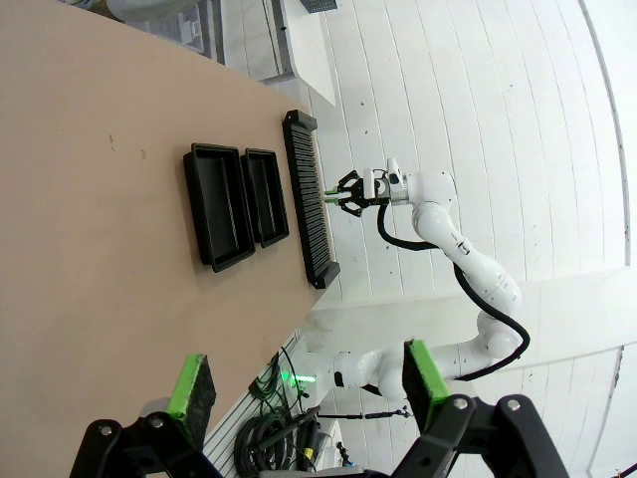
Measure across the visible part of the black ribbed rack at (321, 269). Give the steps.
Actual size ≈ 47.6 cm
Opposite edges: (297, 111), (325, 288)
Size in the image = sqrt((325 - 297)^2 + (288 - 111)^2) = 179 px
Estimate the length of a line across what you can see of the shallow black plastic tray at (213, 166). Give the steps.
Actual size ≈ 19.1 cm
Opposite edges: (208, 145), (229, 266)
Size in the image = sqrt((229 - 208)^2 + (266 - 145)^2) = 123 px
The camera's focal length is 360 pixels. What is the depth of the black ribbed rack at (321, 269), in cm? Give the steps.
Depth = focal length * actual size / size in the image = 360 * 47.6 / 179 = 95.7 cm
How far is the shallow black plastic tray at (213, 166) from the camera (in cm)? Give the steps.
Depth = focal length * actual size / size in the image = 360 * 19.1 / 123 = 55.9 cm
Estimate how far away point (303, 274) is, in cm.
92.3
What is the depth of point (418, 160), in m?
1.983
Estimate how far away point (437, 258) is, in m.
2.026
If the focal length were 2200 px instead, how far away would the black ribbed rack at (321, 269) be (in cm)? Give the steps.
Depth = focal length * actual size / size in the image = 2200 * 47.6 / 179 = 585.0 cm
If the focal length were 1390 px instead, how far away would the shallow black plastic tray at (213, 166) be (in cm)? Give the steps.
Depth = focal length * actual size / size in the image = 1390 * 19.1 / 123 = 215.8 cm
